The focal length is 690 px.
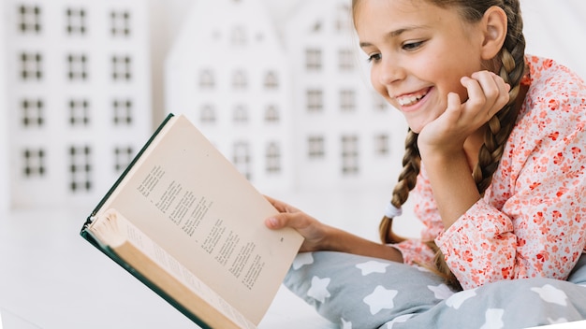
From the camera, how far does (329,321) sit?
103cm

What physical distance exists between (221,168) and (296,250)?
6.3 inches

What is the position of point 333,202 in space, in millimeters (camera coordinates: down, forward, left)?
(139, 2535, -149)

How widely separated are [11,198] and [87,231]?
2083 millimetres

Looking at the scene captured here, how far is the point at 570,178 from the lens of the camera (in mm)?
851

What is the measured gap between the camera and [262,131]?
2.94m

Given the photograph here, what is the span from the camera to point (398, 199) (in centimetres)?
106

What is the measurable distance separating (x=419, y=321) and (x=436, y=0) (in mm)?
396

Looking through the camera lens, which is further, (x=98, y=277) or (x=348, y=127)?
(x=348, y=127)

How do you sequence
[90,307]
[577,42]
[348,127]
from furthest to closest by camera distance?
[348,127] > [577,42] > [90,307]

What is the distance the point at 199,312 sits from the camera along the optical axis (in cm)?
69

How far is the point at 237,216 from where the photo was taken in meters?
0.91

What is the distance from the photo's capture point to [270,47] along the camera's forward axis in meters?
2.92

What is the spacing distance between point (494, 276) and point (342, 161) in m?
2.31

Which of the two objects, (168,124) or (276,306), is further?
(276,306)

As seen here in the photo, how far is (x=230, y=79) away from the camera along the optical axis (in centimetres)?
288

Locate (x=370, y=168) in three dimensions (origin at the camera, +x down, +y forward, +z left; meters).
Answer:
(0.02, 3.18, -0.35)

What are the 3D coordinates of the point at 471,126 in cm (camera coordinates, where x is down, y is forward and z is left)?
(-5, 86, -22)

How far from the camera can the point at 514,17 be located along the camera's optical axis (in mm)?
923

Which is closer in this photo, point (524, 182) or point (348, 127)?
point (524, 182)

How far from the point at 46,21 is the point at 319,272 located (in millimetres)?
2022

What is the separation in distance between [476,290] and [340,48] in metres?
2.43

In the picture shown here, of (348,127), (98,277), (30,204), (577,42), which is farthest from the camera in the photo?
(348,127)
